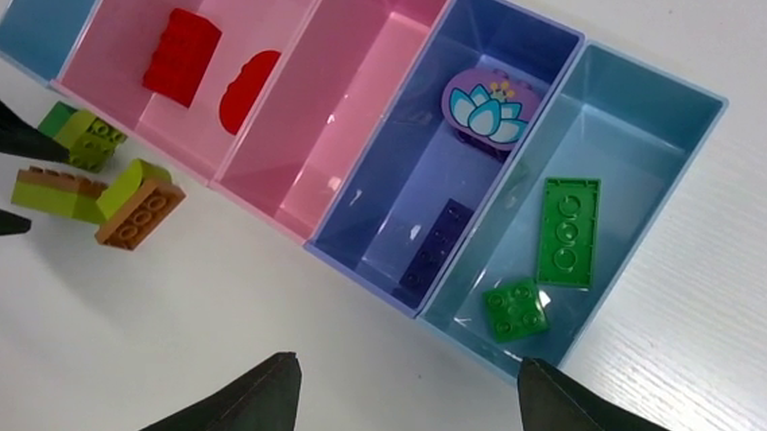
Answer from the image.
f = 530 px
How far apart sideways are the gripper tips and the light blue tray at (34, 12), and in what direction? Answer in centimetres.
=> left 27.2
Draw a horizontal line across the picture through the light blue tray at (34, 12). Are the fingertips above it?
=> no
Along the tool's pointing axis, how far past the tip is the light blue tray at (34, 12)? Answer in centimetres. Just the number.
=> 32.9
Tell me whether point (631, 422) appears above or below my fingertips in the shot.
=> below
